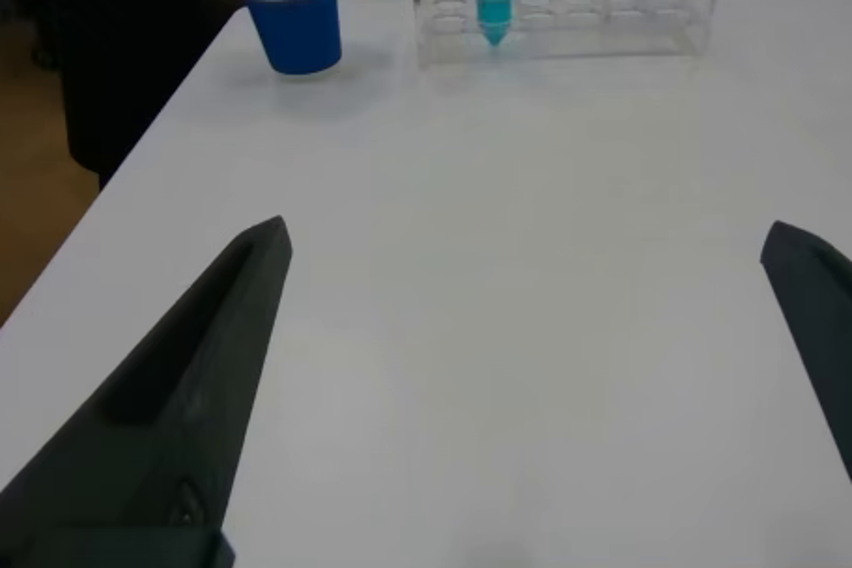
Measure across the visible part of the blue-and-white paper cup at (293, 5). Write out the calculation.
True span: about 6.3 cm
Edge pixels: (249, 9), (335, 2)
Apparent span = sqrt((335 - 249)^2 + (9 - 2)^2) = 86 px
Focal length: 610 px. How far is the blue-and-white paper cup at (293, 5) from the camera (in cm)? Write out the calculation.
Distance from the camera = focal length * true span / apparent span = 610 * 6.3 / 86 = 44.7 cm
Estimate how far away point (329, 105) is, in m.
0.456
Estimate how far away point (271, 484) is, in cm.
23.8
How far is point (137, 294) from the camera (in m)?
0.316
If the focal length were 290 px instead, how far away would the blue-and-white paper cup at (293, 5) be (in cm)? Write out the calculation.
Distance from the camera = focal length * true span / apparent span = 290 * 6.3 / 86 = 21.2 cm
